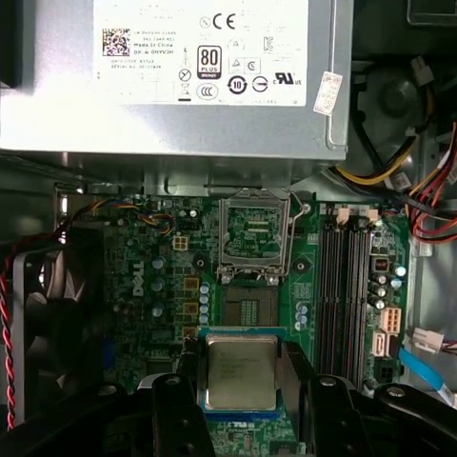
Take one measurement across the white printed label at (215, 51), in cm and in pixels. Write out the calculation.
True size ≈ 7.7 cm
Edges: (94, 49), (307, 53)
Size in pixels = √((307 − 94)² + (53 − 49)²) = 213 px
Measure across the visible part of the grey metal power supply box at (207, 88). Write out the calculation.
True size ≈ 12.1 cm
Edges: (18, 88), (348, 88)
Size in pixels = 348 − 18 = 330 px
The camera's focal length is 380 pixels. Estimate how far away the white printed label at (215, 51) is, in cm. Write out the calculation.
Depth = focal length × true size / size in pixels = 380 × 7.7 / 213 = 13.7 cm
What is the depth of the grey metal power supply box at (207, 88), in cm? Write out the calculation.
Depth = focal length × true size / size in pixels = 380 × 12.1 / 330 = 13.9 cm
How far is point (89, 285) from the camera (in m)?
0.224
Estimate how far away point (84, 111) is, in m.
0.138
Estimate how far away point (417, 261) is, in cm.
29.3
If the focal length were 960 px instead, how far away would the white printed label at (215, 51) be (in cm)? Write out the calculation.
Depth = focal length × true size / size in pixels = 960 × 7.7 / 213 = 34.7 cm
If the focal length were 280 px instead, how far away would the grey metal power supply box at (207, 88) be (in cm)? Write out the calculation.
Depth = focal length × true size / size in pixels = 280 × 12.1 / 330 = 10.3 cm
